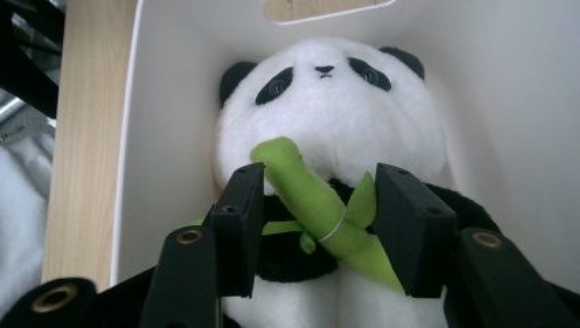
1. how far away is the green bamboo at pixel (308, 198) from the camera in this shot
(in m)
0.092 m from the camera.
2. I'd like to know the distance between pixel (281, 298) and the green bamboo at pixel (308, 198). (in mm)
roughly 47 mm
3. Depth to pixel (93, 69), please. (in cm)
Around 32.1 cm.
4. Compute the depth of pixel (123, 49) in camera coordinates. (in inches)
Looks like 12.7 in.
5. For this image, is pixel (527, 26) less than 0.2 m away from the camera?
yes
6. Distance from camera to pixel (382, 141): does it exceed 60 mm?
yes
